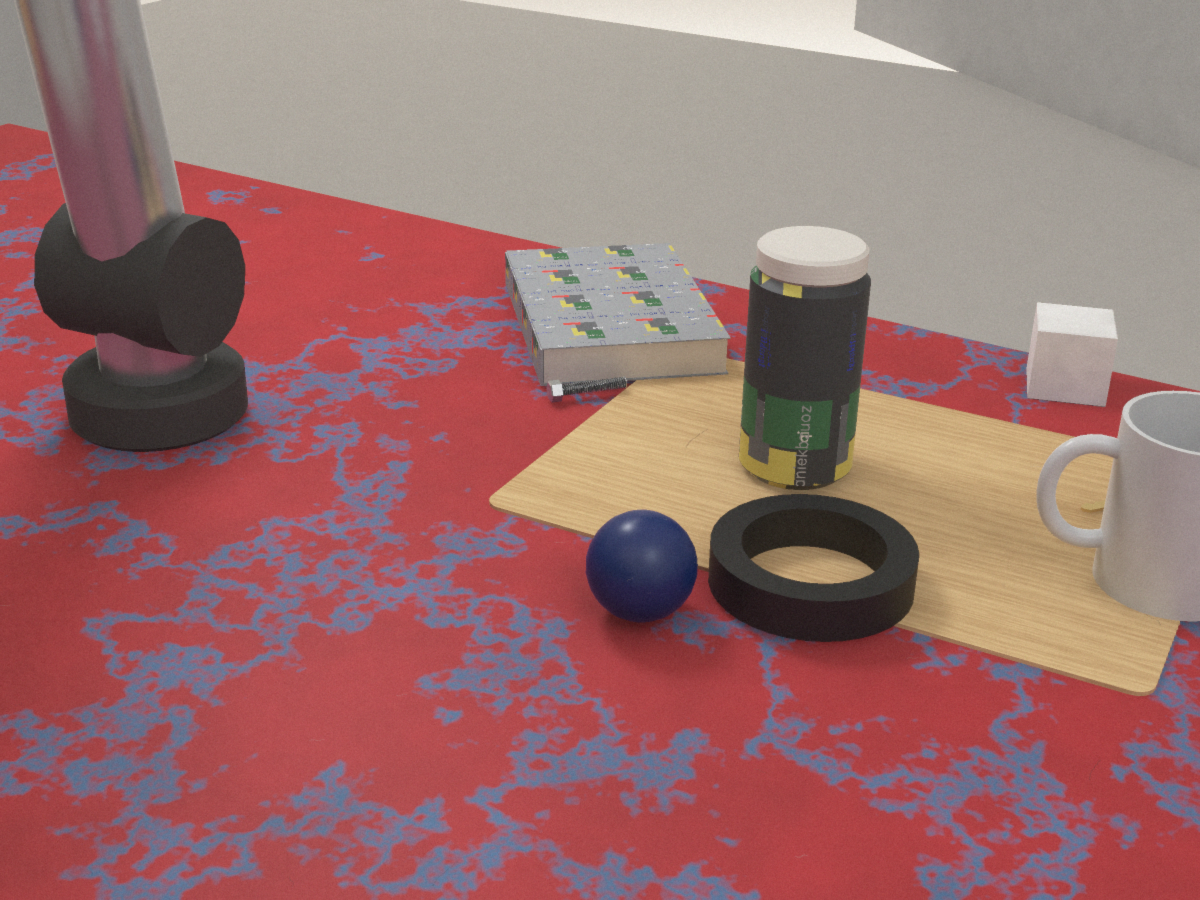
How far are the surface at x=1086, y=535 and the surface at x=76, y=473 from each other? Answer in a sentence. Measured in 3D, the distance from the surface at x=1086, y=535 to the surface at x=76, y=473 is 57.8 cm.
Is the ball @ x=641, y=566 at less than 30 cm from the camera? Nope.
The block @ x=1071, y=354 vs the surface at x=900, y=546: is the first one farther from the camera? Yep.
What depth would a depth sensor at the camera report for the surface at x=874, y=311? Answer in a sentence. Relative to the camera, the surface at x=874, y=311 sits at a depth of 339.2 cm.
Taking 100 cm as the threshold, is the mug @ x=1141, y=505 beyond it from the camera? Nope.
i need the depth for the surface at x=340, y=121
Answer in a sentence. As far as I can tell, the surface at x=340, y=121 is 468.9 cm from the camera.
